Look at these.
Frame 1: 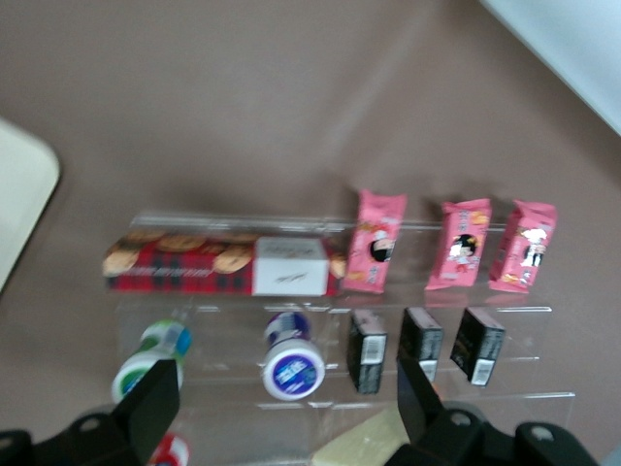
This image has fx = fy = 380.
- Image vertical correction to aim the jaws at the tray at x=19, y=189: Up
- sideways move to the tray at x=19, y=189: Left 33.6 cm
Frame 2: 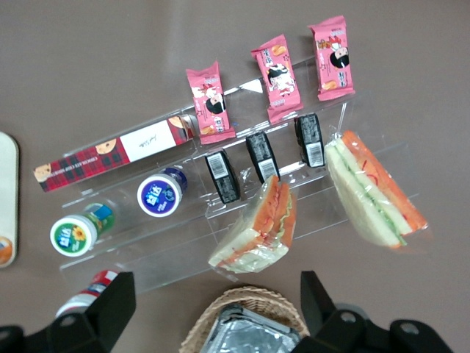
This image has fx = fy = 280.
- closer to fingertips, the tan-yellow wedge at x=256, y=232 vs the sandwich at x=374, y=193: The tan-yellow wedge
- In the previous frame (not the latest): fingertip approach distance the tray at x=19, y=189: 28.7 cm
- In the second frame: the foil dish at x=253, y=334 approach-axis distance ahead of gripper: 31.5 cm
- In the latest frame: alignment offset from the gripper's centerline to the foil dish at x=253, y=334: Right 3.6 cm / down 27.1 cm
